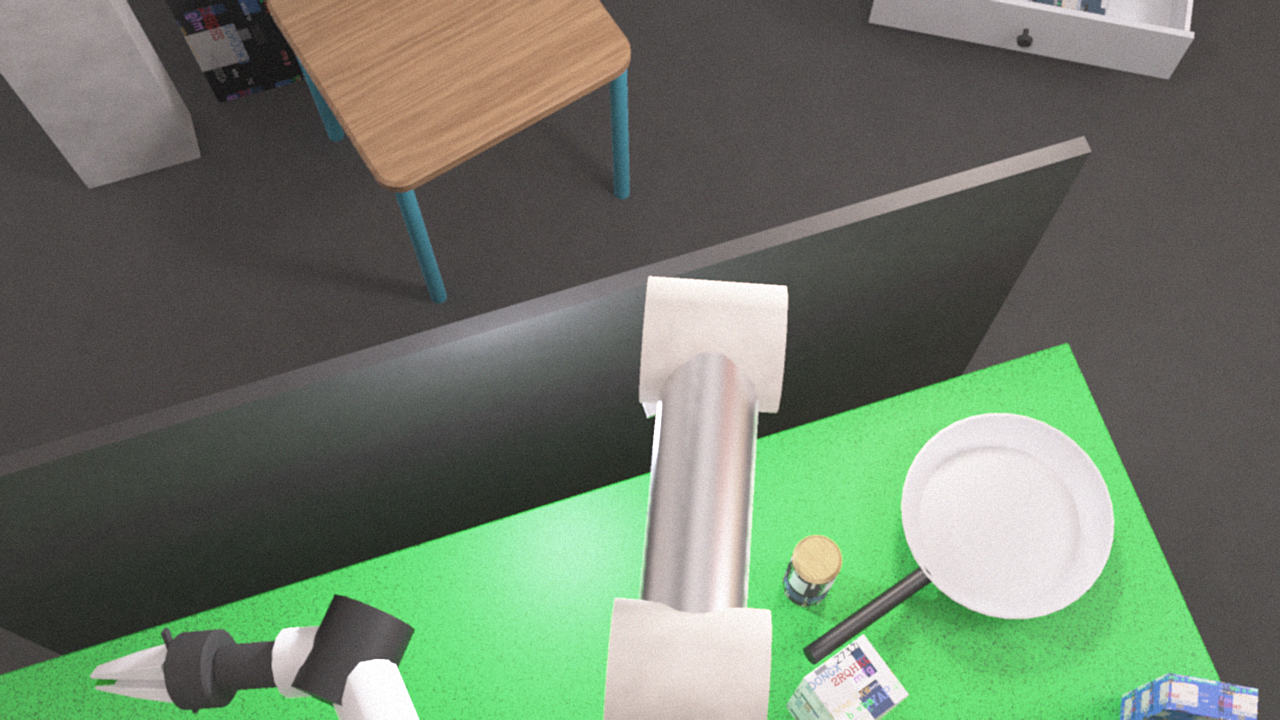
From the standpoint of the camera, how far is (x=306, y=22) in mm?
2315

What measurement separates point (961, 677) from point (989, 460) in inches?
10.12

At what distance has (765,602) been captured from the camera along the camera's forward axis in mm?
1721

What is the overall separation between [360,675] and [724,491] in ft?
1.594

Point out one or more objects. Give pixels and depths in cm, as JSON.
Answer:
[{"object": "pan", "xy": [996, 524], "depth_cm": 174.7}]

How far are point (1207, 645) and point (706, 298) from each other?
5.217 feet

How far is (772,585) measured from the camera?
5.667 feet

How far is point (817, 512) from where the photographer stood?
5.765ft

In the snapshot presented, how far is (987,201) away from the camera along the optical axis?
65.87 inches

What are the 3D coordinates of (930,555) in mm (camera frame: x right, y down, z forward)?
(334, 225, 1735)

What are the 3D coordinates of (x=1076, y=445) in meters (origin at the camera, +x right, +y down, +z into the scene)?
(0.503, 0.098, 1.737)

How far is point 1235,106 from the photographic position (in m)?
2.781

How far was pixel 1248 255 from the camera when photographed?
267.6 centimetres

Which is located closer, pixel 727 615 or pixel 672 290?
pixel 727 615

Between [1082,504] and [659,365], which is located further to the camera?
[1082,504]

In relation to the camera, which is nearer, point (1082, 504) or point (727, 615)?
point (727, 615)

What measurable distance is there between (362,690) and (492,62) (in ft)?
3.803

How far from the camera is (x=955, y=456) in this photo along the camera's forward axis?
1.776 m
